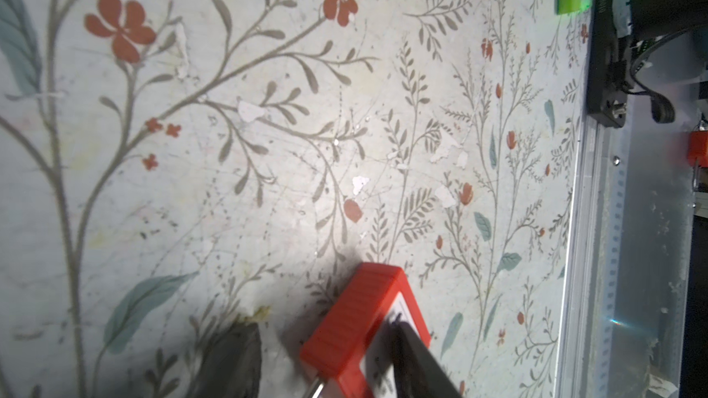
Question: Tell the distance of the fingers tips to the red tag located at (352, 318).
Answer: roughly 12 mm

